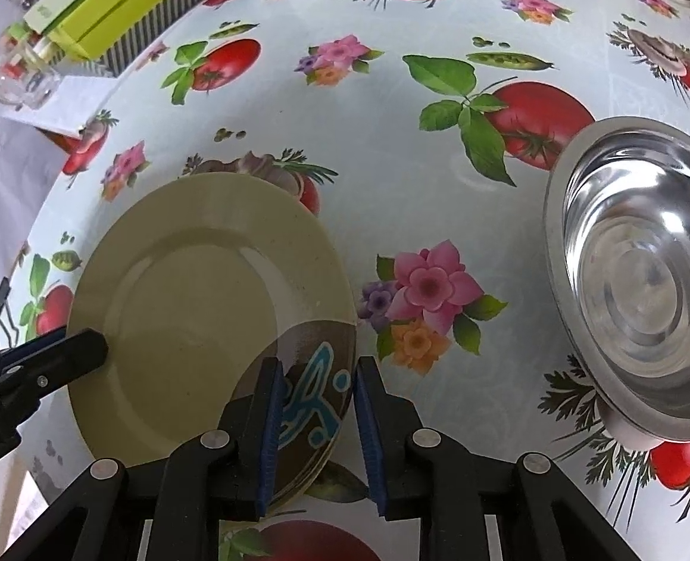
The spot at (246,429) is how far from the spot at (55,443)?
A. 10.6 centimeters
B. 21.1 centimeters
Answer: B
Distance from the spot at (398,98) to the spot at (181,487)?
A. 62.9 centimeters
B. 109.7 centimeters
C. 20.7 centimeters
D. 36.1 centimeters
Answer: C
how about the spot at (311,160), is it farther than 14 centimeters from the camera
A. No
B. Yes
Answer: B
